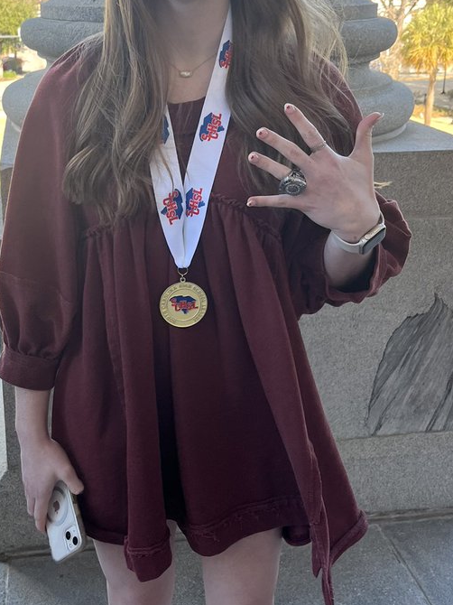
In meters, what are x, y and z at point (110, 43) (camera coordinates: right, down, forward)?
(-0.24, -0.53, 1.68)

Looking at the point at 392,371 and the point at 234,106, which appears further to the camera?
the point at 392,371

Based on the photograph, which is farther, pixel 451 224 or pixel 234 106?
pixel 451 224

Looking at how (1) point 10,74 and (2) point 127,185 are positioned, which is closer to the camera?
(2) point 127,185

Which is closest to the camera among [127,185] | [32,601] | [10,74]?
[127,185]

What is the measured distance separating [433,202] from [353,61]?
752 millimetres

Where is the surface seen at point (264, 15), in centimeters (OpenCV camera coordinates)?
(8, -60, 173)

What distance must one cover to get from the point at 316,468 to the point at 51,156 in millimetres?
850

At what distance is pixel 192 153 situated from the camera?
1667mm

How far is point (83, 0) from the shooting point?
10.9ft

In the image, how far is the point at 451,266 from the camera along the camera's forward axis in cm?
336

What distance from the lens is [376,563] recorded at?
330 cm

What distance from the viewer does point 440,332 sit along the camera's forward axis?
344 centimetres

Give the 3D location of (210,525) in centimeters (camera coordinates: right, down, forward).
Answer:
(-3, 47, 178)

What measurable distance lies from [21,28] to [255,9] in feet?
7.07

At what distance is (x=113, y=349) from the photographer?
171cm

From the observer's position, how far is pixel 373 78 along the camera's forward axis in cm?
364

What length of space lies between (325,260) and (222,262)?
225mm

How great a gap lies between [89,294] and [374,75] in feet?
7.80

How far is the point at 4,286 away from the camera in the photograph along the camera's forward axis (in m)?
1.75

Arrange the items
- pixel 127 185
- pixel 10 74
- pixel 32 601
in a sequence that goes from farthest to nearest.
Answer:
pixel 10 74
pixel 32 601
pixel 127 185

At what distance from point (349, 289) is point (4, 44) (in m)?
76.0

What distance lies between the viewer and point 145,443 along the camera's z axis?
1699 mm
